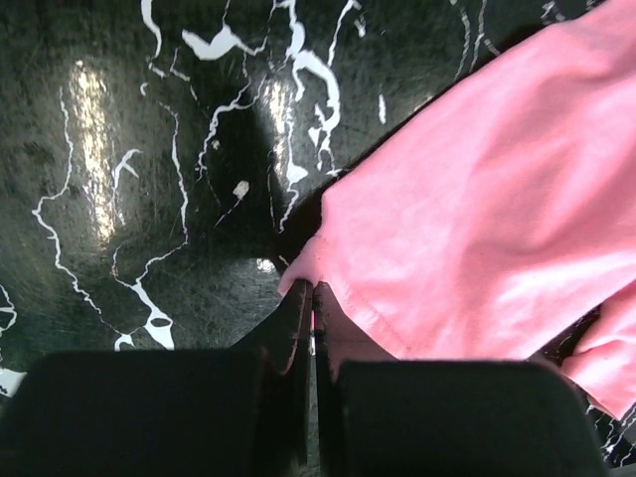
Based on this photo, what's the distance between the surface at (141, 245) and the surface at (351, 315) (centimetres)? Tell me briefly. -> Straight line: 9.2 centimetres.
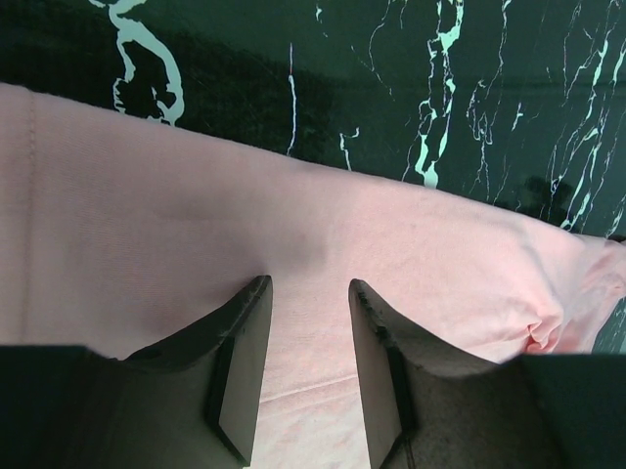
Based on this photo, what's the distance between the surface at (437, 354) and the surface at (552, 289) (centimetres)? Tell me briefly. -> Straight line: 30.3 centimetres.
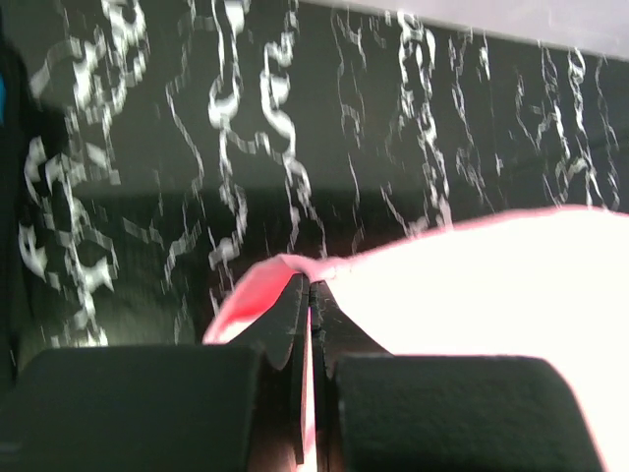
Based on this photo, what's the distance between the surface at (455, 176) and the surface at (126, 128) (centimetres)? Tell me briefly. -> Straight line: 27.1 centimetres.
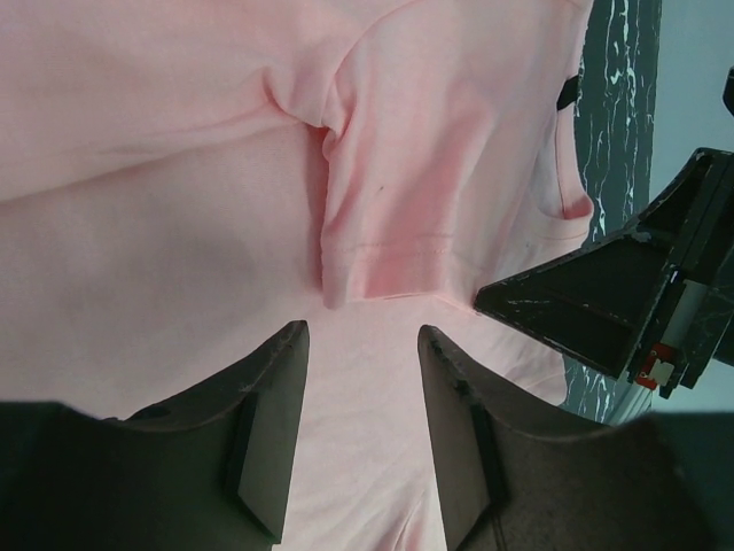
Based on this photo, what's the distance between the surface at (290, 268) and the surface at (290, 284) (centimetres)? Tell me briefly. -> Straight line: 0.6 centimetres.
